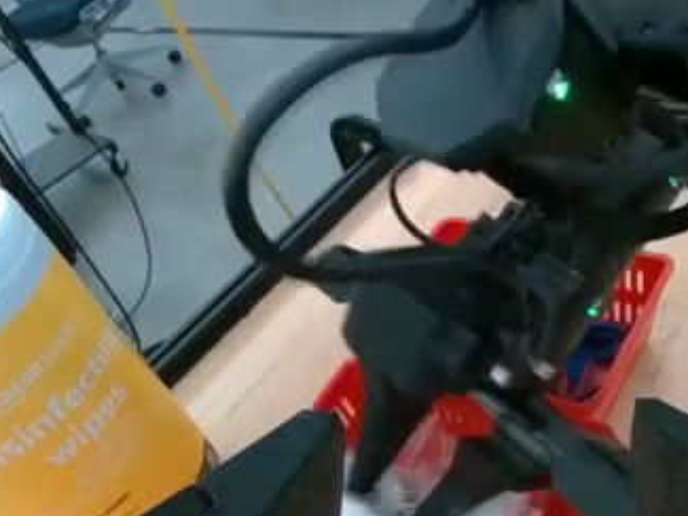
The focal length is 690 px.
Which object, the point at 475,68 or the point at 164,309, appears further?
the point at 164,309

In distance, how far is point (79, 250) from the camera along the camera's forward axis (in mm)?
2570

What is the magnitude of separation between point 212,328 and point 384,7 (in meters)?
3.274

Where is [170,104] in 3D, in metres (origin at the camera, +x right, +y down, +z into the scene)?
(-0.819, -0.731, 3.461)

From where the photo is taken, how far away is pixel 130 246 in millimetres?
2516

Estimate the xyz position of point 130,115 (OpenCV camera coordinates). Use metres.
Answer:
(-1.025, -0.688, 3.521)

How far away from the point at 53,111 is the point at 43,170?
54.3 centimetres

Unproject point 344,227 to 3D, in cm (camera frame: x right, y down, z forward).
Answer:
(0.2, -2.5, 58.3)

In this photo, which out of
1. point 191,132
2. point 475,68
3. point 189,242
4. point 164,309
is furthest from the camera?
point 191,132

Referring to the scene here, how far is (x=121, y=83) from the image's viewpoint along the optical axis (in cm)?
376.7

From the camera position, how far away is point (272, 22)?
3872 mm

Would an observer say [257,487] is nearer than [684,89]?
Yes

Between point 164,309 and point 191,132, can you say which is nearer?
point 164,309

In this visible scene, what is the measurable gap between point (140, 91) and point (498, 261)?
3.742 meters

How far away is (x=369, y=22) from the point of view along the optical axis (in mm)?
3420

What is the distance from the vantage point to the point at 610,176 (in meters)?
0.238

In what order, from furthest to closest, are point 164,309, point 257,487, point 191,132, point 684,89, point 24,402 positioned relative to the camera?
point 191,132, point 164,309, point 24,402, point 684,89, point 257,487

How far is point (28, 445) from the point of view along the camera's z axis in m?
0.292

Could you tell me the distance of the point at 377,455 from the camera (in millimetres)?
297

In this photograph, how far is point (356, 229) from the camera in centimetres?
57.6

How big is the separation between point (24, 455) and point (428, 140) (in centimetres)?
21.7

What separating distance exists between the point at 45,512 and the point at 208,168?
2.562 metres

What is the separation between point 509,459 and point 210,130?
2937 millimetres
